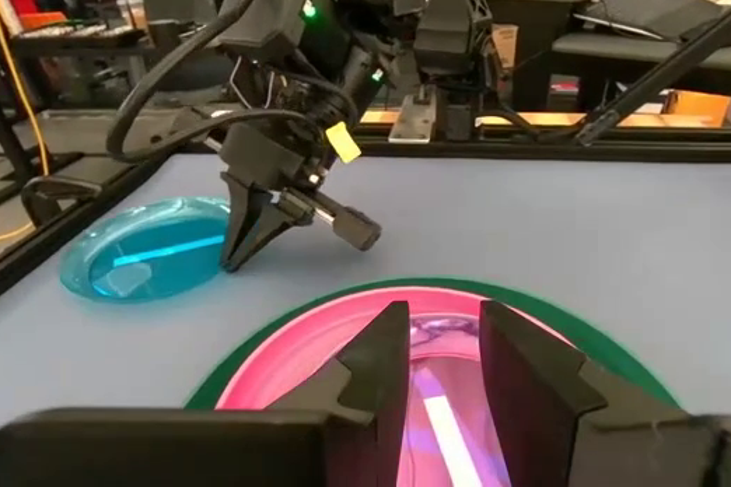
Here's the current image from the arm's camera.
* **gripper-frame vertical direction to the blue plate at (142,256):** down
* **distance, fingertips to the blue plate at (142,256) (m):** 0.366
